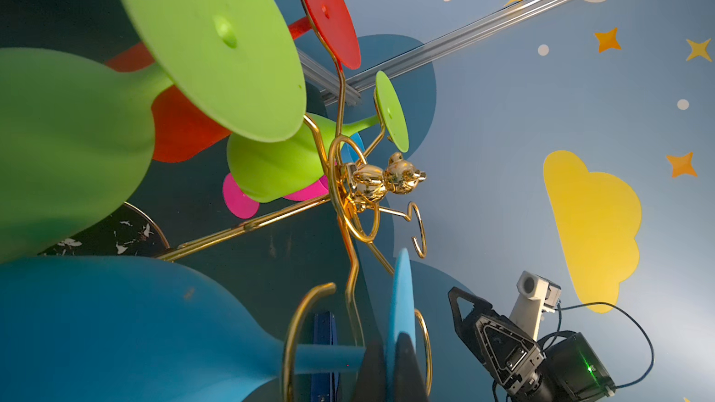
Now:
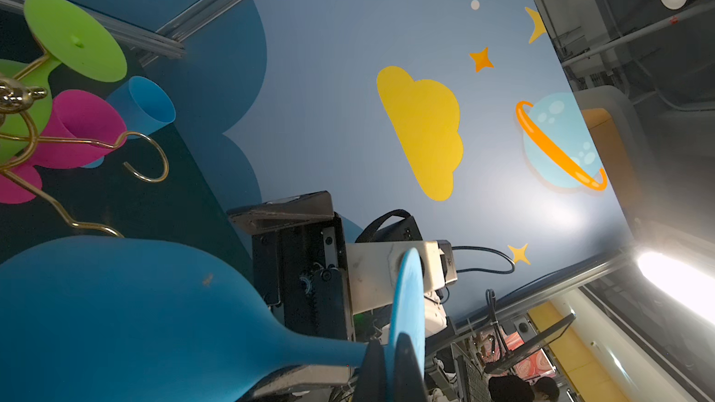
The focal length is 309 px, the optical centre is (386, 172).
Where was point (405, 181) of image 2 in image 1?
[556, 276]
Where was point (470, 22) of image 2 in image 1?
[672, 123]
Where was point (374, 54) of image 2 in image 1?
[547, 135]
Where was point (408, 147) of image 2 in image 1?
[568, 241]
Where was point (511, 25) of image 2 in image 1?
out of view
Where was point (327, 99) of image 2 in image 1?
[485, 169]
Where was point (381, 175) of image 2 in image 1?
[529, 262]
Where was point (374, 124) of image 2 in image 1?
[531, 206]
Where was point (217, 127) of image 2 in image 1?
hidden
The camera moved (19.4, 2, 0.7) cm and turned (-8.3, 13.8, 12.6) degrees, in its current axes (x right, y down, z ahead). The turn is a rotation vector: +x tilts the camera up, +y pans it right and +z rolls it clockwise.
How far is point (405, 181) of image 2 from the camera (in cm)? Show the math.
Same point in image 1: (556, 276)
Lens distortion: small, but non-square pixels can throw off triangulation
Depth by eye ≈ 82.8 cm
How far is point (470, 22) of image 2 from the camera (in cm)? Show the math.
Same point in image 1: (672, 123)
Lens distortion: small, but non-square pixels can throw off triangulation
Depth by eye ≈ 75.6 cm
